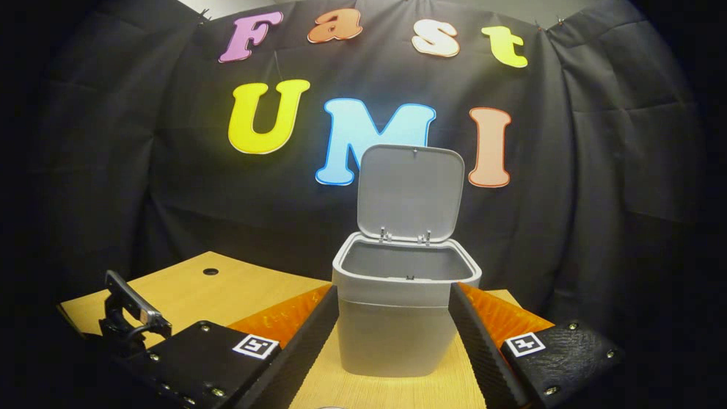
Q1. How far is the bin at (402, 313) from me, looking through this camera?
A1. The camera sees the bin at (402, 313) at a depth of 0.275 m.

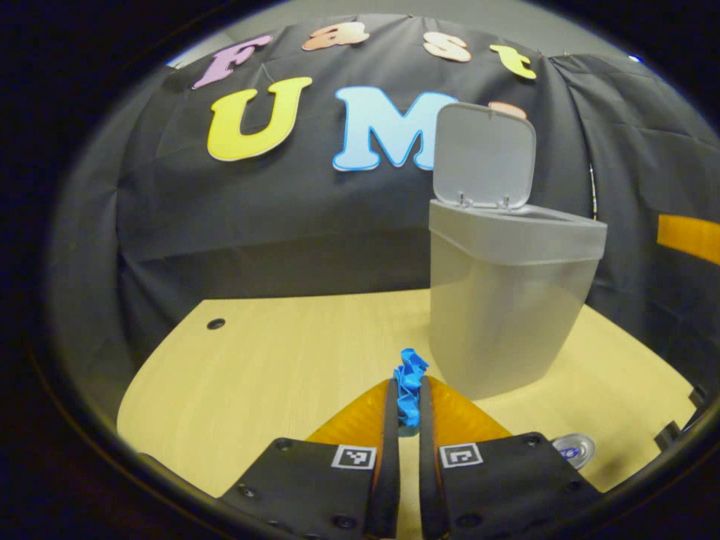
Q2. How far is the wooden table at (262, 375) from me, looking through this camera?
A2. The camera sees the wooden table at (262, 375) at a depth of 0.408 m.

